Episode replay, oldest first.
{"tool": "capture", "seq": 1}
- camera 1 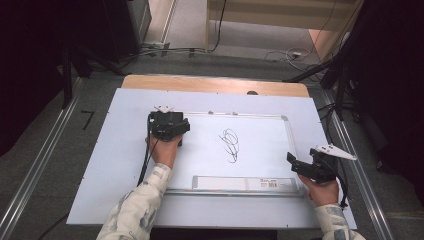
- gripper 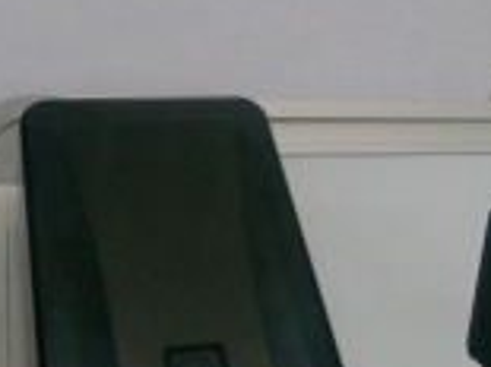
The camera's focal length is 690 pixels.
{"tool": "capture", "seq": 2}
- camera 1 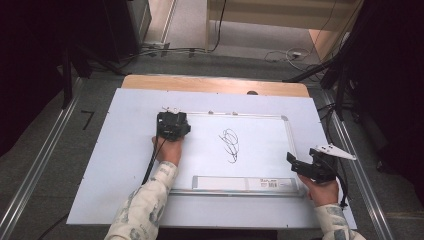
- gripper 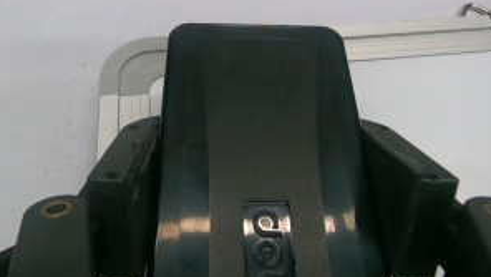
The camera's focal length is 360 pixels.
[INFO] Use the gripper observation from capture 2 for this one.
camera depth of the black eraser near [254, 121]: 8.8 centimeters
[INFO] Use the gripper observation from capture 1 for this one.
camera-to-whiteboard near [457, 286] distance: 16.7 centimeters
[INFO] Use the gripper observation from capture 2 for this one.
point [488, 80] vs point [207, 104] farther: point [488, 80]
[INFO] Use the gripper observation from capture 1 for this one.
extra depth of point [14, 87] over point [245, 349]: 6.9 centimeters
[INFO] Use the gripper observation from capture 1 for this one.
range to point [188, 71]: 19.9 centimeters
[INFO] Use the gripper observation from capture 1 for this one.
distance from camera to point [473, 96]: 22.0 centimeters
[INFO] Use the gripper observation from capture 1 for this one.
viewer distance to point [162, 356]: 10.6 centimeters
